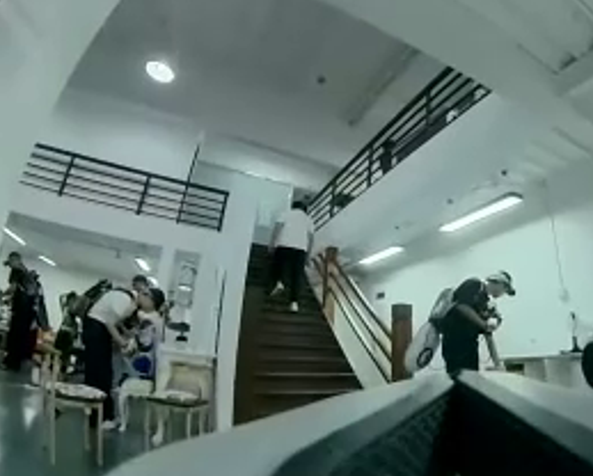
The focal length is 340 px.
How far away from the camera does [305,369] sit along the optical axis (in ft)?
12.159

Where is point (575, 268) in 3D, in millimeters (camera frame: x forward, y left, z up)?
(2408, -2455, -345)

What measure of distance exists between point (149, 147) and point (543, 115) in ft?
21.634

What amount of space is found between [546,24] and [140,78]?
22.191 feet

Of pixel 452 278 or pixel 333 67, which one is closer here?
pixel 452 278

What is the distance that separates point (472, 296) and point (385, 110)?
16.142ft

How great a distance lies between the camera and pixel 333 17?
4.530 meters

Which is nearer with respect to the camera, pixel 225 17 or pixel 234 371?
pixel 234 371

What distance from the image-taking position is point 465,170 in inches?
109.93

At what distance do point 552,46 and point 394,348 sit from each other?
2.757 metres

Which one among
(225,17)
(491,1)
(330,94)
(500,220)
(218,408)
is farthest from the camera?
(330,94)

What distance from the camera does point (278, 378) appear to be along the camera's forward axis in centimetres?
346.0

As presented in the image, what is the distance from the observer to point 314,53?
17.339 ft

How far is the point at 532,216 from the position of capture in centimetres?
295.6

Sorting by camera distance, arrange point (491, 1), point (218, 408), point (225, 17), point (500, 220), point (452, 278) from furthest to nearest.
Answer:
point (225, 17)
point (452, 278)
point (500, 220)
point (218, 408)
point (491, 1)

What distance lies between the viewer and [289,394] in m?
3.265

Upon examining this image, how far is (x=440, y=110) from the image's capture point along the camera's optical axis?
3298 millimetres

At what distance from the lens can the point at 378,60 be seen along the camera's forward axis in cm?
522.8

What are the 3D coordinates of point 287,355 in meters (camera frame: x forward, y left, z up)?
(3.867, 0.142, -1.280)

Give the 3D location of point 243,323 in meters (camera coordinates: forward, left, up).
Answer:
(2.743, 0.411, -0.642)

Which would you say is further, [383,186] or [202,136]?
[202,136]

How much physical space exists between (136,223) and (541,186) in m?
5.991

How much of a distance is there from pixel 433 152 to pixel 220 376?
2.615 meters
